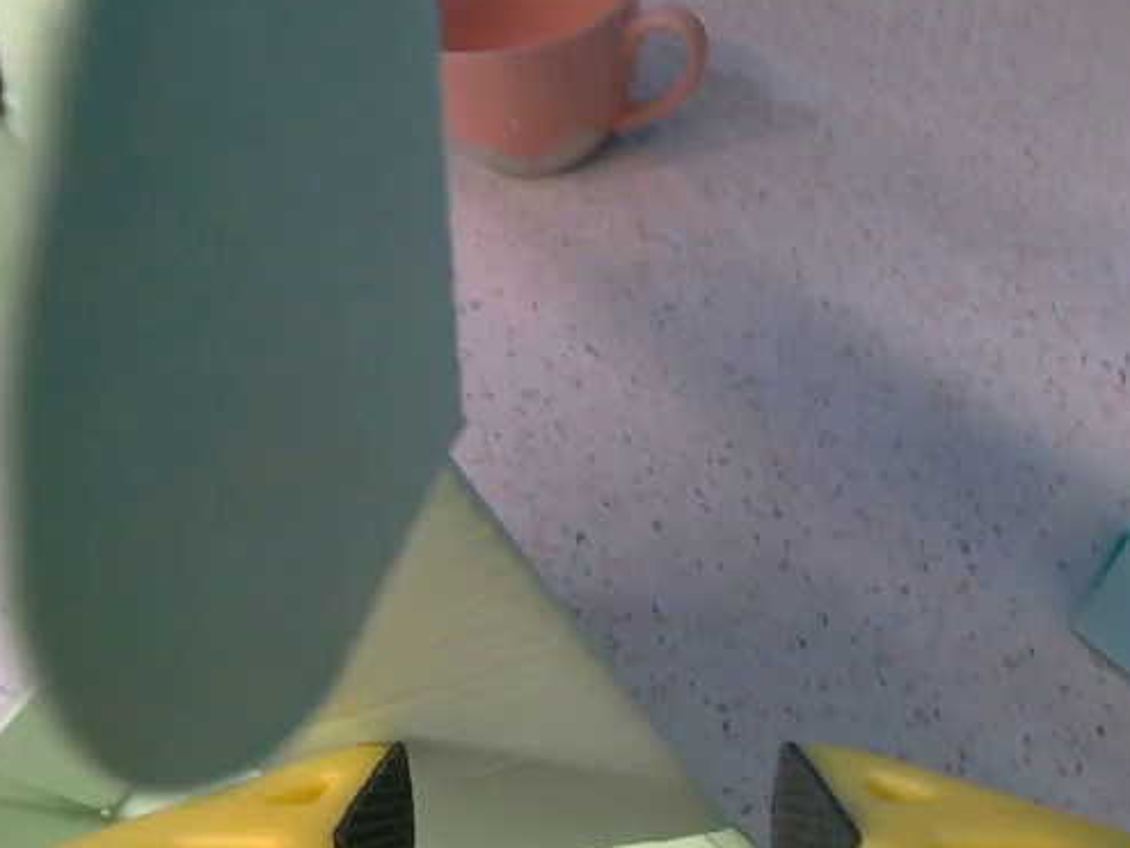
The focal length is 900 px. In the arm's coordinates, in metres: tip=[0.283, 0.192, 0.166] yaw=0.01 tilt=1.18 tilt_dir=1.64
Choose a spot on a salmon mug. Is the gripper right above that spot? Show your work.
Salmon mug: at (538, 76)
Going straight down, the gripper lands: below the picture
Gap right in the picture ≈ -0.033 m
Gap up in the picture ≈ 0.343 m
Picture right, in the arm's axes = (cos(yaw), sin(yaw)) = (cos(0.01), sin(0.01)) = (1.000, 0.010)
Picture up, in the arm's axes = (-sin(yaw), cos(yaw)) = (-0.010, 1.000)
Move = gap right × picture right + gap up × picture up = -0.033 × (1.000, 0.010) + 0.343 × (-0.010, 1.000) = (-0.036, 0.343) m
Target = tip + move = (0.283, 0.192) + (-0.036, 0.343) = (0.247, 0.535) m
Length of the move = √((-0.036)² + 0.343²) = 0.345 m
Lined up (within 0.02 m)? 0.345 ≥ 0.02, so no
